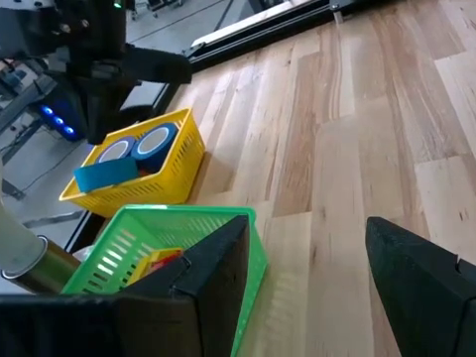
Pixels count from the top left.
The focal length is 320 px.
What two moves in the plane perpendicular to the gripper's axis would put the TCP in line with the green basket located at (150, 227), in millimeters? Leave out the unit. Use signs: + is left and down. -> (135, 89)
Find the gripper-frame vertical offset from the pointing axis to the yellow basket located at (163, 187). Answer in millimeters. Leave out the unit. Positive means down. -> 66
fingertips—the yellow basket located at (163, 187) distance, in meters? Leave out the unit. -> 0.265
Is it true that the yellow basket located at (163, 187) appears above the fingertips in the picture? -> yes
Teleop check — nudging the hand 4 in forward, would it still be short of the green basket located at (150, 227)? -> yes
